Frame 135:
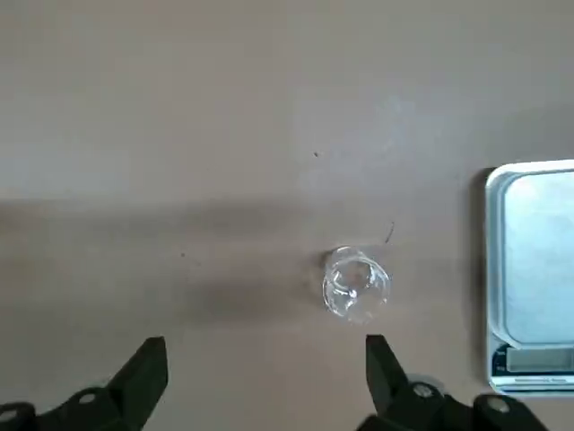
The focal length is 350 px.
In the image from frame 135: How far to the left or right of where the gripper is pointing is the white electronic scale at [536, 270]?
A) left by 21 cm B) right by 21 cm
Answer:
B
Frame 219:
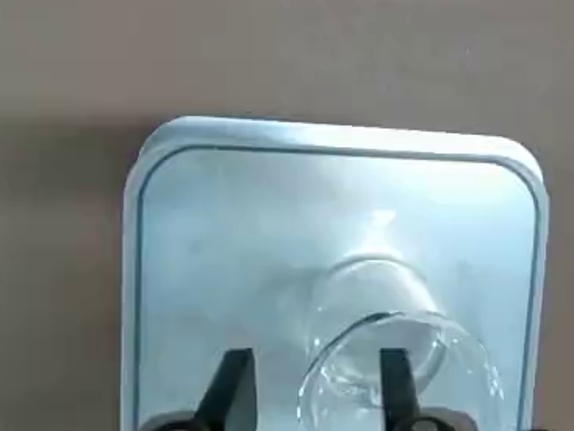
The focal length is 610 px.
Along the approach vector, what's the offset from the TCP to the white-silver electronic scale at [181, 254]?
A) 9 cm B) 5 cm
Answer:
B
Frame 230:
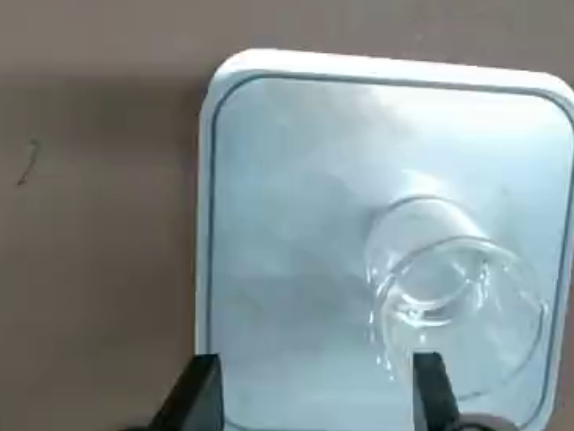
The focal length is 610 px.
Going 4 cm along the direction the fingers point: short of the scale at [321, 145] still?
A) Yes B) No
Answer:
A
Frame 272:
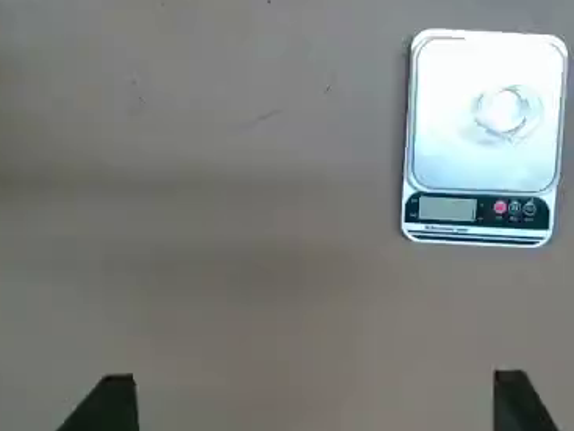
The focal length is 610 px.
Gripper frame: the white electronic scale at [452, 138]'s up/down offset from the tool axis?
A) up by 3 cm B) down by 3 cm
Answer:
A
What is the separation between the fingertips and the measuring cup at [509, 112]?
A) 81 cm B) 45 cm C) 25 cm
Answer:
B
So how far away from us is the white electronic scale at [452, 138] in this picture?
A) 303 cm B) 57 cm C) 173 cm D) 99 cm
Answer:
B
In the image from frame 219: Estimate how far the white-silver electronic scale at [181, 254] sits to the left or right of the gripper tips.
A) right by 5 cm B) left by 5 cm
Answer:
B
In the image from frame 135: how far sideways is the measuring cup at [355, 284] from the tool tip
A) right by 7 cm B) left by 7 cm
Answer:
A
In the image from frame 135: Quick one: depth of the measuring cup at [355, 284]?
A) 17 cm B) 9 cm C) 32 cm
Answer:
C
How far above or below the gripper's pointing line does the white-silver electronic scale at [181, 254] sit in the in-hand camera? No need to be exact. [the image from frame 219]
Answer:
up by 2 cm
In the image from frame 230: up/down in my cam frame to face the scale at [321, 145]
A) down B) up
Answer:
B
